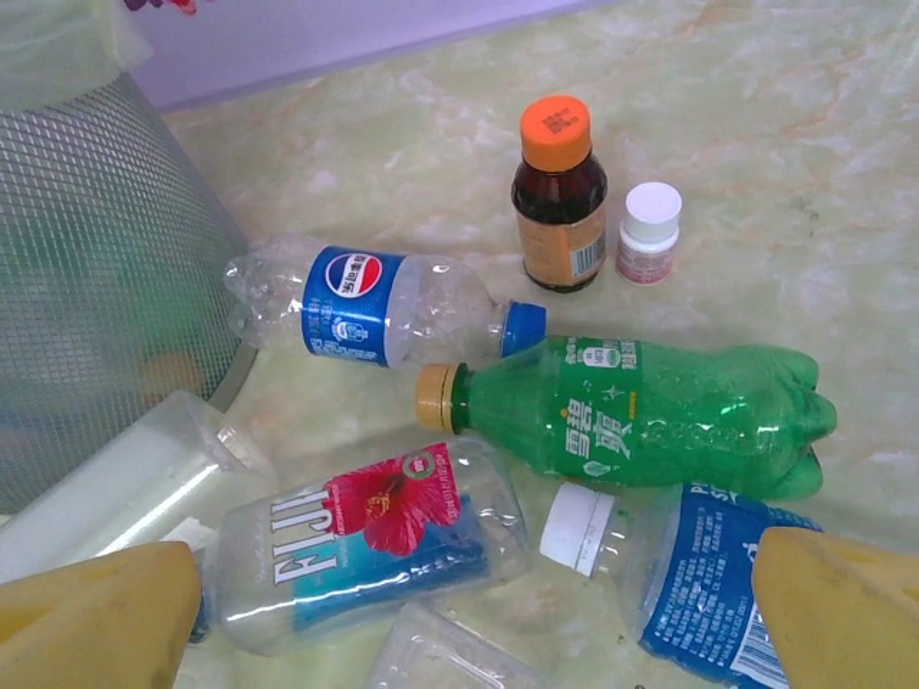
(1) If y increases upward from the bottom of the image, is the y of the green soda bottle at pixel (626,412) minus the y of the orange cap at pixel (556,121) negative or positive?
Solution: negative
(2) Annotating this image, I draw a line starting at the gripper and ending at the green soda bottle at pixel (626,412). Does it head right or left?
Solution: right
